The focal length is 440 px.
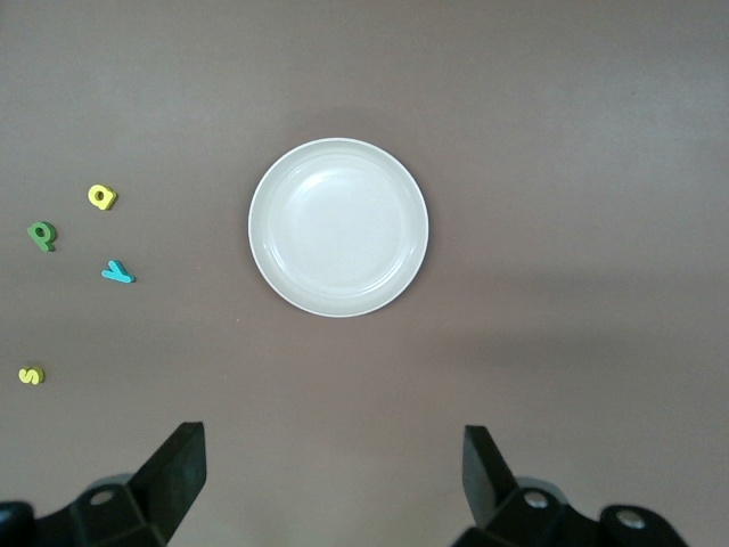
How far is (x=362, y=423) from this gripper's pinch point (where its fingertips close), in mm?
420

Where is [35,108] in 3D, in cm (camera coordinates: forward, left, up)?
(48.6, 36.9, 18.5)

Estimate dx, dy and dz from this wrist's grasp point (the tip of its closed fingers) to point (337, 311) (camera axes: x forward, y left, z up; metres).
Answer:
(0.347, 0.023, 0.018)

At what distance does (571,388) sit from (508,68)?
15.14 inches

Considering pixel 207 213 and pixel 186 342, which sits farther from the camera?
pixel 186 342

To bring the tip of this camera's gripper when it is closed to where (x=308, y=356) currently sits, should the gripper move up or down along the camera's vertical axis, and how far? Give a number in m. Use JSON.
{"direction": "down", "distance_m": 0.040}

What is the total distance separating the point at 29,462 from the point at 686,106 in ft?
3.004

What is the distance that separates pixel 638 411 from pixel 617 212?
0.257 m

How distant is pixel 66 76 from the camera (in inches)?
18.83

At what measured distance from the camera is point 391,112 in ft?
1.580

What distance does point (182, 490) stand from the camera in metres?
0.132

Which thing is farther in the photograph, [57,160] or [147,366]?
[147,366]

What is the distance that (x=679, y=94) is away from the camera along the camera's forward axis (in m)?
0.473

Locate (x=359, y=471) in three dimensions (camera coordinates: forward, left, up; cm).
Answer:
(57.8, 1.1, -25.8)

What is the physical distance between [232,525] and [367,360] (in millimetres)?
308

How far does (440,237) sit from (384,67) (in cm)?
19.5

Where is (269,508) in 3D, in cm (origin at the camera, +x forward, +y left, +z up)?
(59.4, 13.3, -31.7)

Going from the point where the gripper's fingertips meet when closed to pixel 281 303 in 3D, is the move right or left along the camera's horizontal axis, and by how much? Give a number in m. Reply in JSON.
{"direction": "left", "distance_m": 0.092}

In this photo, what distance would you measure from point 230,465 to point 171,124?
43.1 cm

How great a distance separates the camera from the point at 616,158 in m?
0.488

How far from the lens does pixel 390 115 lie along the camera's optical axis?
18.99 inches

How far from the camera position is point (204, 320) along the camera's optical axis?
1.760 feet

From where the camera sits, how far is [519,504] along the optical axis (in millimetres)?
103

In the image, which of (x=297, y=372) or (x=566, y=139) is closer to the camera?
(x=566, y=139)

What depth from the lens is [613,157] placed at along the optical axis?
1.602 ft
